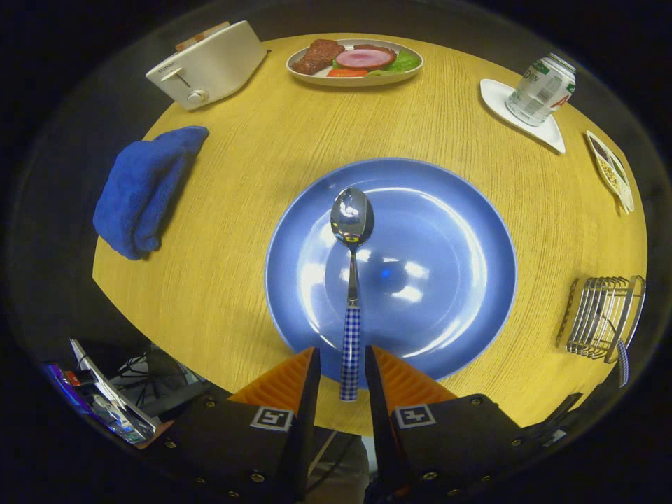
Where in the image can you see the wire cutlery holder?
(601, 315)

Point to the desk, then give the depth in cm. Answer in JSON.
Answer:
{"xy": [227, 280], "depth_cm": 21.5}

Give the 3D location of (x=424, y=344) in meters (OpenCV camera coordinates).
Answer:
(0.075, 0.089, 0.170)

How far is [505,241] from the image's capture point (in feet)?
0.505

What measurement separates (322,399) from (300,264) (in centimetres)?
15.3

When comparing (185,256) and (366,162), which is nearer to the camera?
(366,162)

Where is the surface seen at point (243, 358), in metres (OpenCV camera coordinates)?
(-0.097, 0.124, 0.201)

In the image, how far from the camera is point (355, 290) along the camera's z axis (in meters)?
0.176

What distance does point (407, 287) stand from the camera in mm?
183

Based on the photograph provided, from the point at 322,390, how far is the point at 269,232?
0.182 m

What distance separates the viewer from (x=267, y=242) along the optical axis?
213 mm

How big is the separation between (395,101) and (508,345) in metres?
0.340

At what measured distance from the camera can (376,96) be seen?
0.222 meters

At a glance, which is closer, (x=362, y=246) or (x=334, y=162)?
(x=362, y=246)

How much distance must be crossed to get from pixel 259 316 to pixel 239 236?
94mm

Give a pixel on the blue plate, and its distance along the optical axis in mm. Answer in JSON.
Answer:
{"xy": [450, 280], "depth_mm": 177}

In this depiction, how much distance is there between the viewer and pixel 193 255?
0.743 feet

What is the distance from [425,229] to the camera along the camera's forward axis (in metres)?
0.185

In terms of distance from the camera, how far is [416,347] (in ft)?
0.560

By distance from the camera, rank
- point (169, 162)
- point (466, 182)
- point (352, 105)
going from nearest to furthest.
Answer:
point (466, 182)
point (169, 162)
point (352, 105)

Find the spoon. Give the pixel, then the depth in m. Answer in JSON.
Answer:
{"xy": [352, 280], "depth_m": 0.180}
